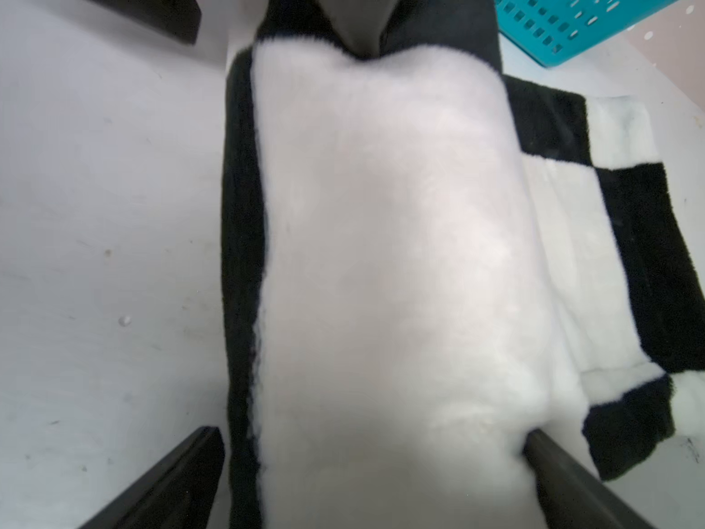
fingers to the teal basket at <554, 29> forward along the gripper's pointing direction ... 0.243 m
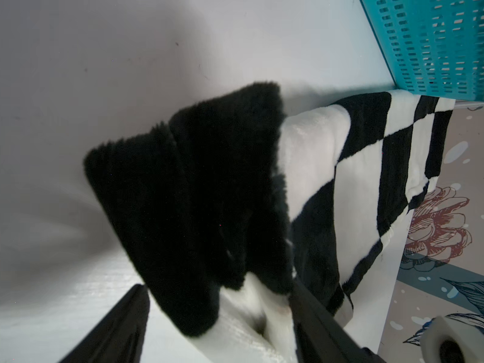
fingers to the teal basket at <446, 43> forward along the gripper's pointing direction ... 0.192 m
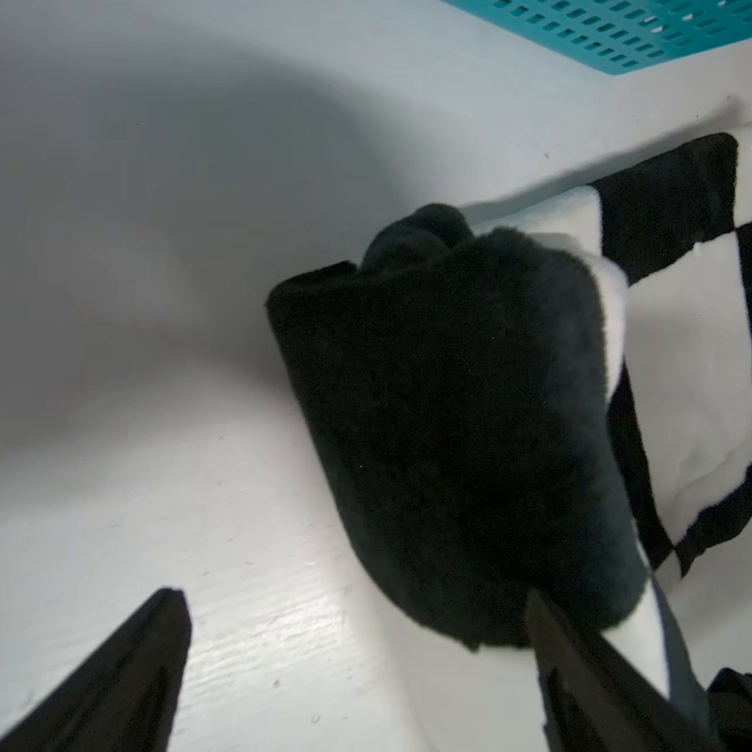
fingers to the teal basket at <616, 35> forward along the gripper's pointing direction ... 0.191 m
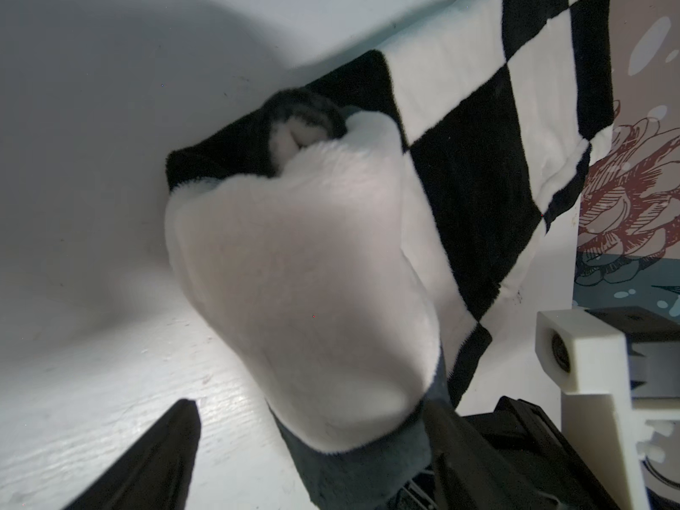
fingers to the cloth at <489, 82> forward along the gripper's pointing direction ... 0.206 m
